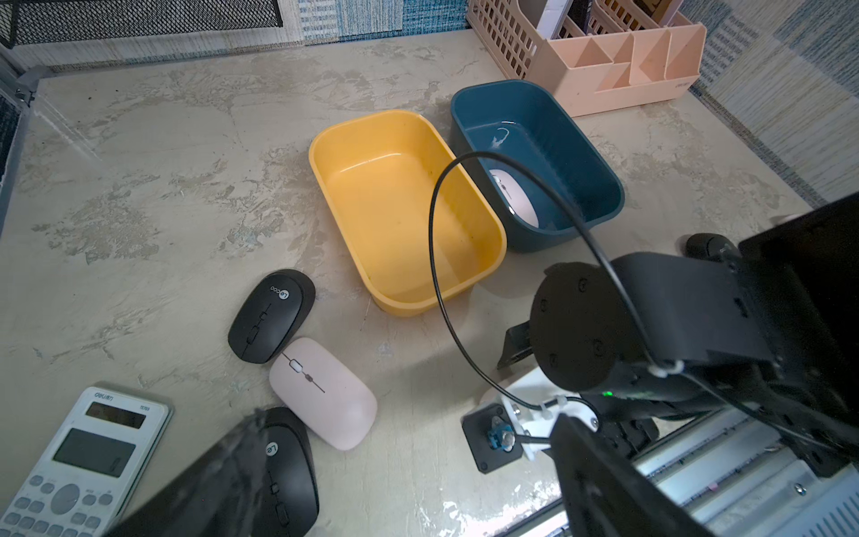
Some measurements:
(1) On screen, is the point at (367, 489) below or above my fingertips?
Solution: below
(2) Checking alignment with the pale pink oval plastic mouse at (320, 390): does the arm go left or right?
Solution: left
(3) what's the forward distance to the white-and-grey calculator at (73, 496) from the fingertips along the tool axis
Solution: 6.8 centimeters
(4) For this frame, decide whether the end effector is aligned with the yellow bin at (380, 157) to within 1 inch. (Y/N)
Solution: N
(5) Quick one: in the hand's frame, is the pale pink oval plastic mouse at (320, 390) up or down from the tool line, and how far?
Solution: down: 14.0 centimeters
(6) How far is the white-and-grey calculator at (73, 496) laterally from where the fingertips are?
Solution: left: 26.7 centimeters
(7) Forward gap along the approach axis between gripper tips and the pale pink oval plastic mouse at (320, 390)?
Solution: 13.8 centimeters
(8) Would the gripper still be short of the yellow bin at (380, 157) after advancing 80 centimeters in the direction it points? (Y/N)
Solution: N
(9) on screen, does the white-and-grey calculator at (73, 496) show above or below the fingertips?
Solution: below
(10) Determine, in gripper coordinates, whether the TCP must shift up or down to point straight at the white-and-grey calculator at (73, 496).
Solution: down
